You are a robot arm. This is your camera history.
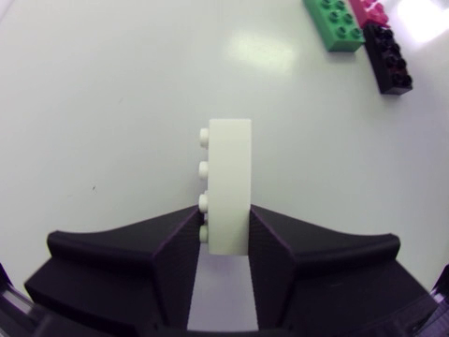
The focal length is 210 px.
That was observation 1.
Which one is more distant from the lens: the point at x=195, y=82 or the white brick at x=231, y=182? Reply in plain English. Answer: The farther one is the point at x=195, y=82.
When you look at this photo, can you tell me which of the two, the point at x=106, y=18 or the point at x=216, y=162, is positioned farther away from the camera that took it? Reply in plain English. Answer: That's the point at x=106, y=18.
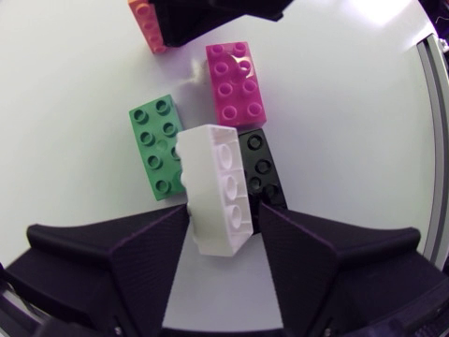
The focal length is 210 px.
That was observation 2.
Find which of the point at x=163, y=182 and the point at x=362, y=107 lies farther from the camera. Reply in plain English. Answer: The more distant is the point at x=362, y=107.
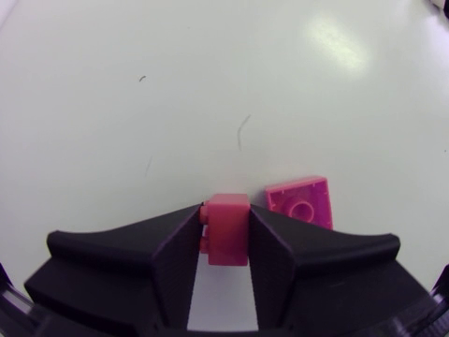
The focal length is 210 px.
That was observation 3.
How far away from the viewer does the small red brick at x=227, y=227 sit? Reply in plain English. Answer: Roughly 108mm from the viewpoint.
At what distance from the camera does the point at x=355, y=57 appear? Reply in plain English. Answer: The depth is 111mm.
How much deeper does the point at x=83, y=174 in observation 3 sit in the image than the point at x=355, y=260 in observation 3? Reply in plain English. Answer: By about 97mm.
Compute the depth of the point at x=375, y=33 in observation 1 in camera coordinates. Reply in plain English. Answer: Maybe 122mm.
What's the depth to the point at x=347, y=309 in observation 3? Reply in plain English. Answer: 36mm.
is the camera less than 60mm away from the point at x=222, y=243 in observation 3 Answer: No.
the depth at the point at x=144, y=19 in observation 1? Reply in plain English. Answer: 144mm from the camera.
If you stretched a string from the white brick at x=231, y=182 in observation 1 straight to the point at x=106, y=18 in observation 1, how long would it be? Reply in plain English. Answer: ~197mm
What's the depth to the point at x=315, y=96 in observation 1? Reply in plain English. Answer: Somewhere near 141mm.
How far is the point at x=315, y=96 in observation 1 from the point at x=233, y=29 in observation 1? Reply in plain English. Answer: Approximately 83mm.
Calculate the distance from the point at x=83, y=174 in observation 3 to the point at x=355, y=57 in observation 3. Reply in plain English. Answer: My estimate is 218mm.
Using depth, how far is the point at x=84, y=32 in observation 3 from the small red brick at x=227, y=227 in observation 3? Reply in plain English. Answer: 208mm
